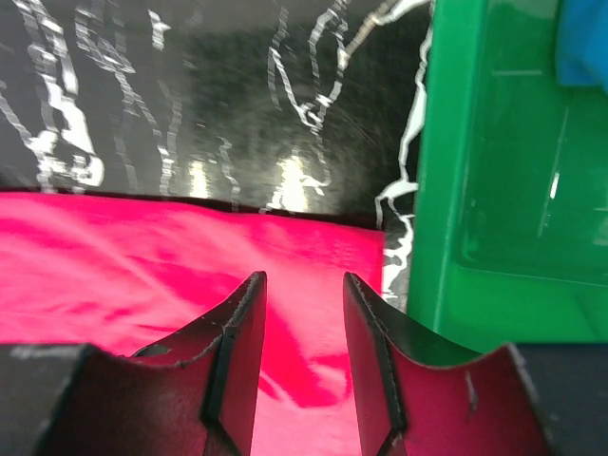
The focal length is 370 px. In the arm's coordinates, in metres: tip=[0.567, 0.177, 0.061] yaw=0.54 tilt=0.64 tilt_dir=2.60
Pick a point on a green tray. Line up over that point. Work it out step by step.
Green tray: pixel (509, 266)
Where the gripper would land: (331, 246)
Gap right in the picture ≈ 0.080 m
Gap up in the picture ≈ 0.000 m
Picture right, in the arm's axes = (cos(yaw), sin(yaw)) = (cos(0.54), sin(0.54)) = (0.858, 0.514)
Picture up, in the arm's axes = (-sin(yaw), cos(yaw)) = (-0.514, 0.858)
Move = gap right × picture right + gap up × picture up = 0.080 × (0.858, 0.514) + 0.000 × (-0.514, 0.858) = (0.069, 0.041) m
Target = tip + move = (0.567, 0.177) + (0.069, 0.041) = (0.636, 0.218) m
Distance to move = √(0.069² + 0.041²) = 0.080 m
Lined up before the move (within 0.02 m)? 0.080 ≥ 0.02, so no
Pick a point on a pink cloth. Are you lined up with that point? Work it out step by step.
Pink cloth: pixel (110, 273)
Where the gripper would land: (331, 246)
Gap right in the picture ≈ -0.147 m
Gap up in the picture ≈ -0.034 m
Picture right, in the arm's axes = (cos(yaw), sin(yaw)) = (cos(0.54), sin(0.54)) = (0.858, 0.514)
Picture up, in the arm's axes = (-sin(yaw), cos(yaw)) = (-0.514, 0.858)
Move = gap right × picture right + gap up × picture up = -0.147 × (0.858, 0.514) + (-0.034) × (-0.514, 0.858) = (-0.109, -0.105) m
Target = tip + move = (0.567, 0.177) + (-0.109, -0.105) = (0.458, 0.072) m
Distance to move = √((-0.109)² + (-0.105)²) = 0.151 m
Lined up (within 0.02 m)? 0.151 ≥ 0.02, so no
